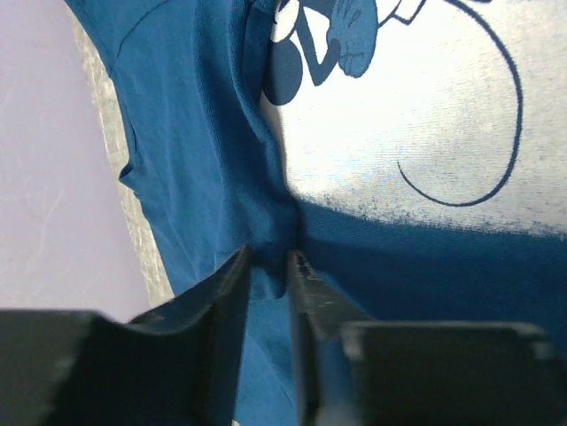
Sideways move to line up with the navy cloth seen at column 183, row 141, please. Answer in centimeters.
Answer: 5.8 centimeters left.
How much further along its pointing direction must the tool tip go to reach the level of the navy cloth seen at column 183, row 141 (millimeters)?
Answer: Approx. 94 millimeters.
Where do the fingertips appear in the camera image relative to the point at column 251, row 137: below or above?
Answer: Below.
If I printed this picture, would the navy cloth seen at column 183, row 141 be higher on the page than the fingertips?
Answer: Yes.
